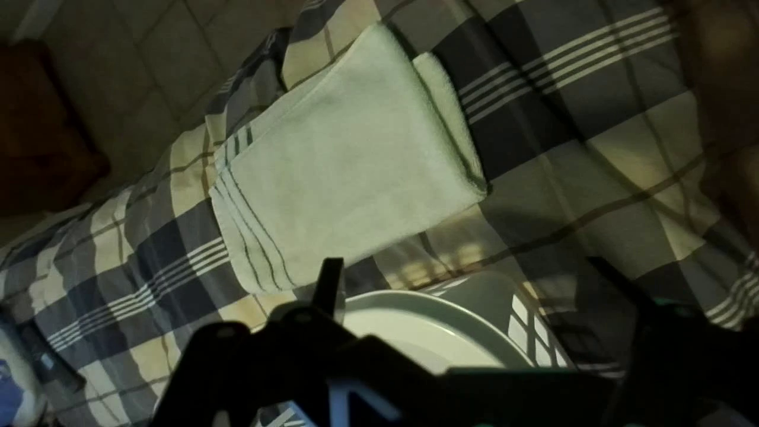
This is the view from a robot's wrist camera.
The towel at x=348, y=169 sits 50.3 centimeters from the camera.
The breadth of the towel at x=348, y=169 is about 22.9 centimeters.
